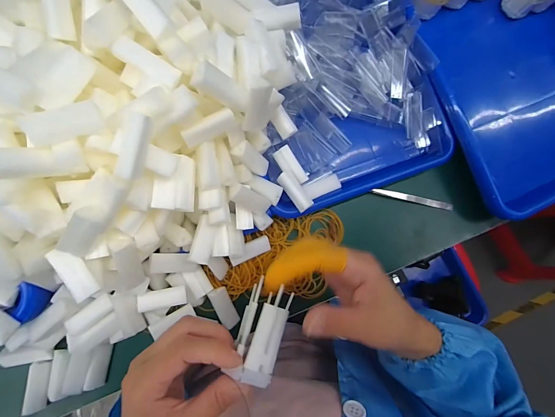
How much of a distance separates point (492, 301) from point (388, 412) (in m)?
1.324

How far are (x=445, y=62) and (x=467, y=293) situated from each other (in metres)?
0.471

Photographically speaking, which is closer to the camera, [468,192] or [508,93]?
[468,192]

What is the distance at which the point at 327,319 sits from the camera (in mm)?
210

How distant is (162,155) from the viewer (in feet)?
0.730

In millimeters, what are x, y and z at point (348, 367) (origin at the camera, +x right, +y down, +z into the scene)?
(79, 178, 336)

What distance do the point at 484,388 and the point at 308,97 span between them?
13.23 inches

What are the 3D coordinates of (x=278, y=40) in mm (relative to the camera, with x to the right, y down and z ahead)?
(1, -155, 278)

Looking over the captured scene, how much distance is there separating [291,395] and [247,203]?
19.3cm

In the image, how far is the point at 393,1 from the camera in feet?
1.214

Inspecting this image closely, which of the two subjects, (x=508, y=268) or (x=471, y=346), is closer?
(x=471, y=346)

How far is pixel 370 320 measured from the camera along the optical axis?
22.7 centimetres

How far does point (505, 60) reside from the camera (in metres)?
0.476

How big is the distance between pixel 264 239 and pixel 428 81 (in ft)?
0.925

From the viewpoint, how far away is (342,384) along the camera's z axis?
0.303m

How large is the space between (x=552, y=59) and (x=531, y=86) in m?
0.041

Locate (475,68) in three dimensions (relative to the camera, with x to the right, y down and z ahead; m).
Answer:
(0.326, -0.231, 0.496)

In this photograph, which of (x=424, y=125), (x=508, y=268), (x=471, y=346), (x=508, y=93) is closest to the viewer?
(x=471, y=346)

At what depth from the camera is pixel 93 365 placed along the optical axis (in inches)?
12.11

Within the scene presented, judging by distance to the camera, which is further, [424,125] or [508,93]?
[508,93]

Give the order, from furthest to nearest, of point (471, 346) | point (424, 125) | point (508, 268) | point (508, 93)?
point (508, 268) > point (508, 93) > point (424, 125) > point (471, 346)

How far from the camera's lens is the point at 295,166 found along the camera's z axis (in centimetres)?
33.3

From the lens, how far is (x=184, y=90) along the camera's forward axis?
0.218 m
